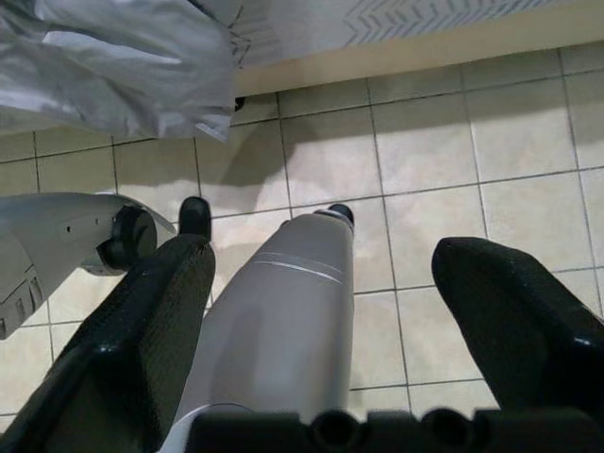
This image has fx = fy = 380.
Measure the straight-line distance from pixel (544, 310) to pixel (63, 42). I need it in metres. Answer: 0.426 m
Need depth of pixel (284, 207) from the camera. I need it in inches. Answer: 28.1 in
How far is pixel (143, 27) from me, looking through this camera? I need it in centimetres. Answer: 34.1 cm
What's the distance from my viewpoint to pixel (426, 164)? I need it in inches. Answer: 27.4 in
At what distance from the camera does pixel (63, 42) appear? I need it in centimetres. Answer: 34.9 cm
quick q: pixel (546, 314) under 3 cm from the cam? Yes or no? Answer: no
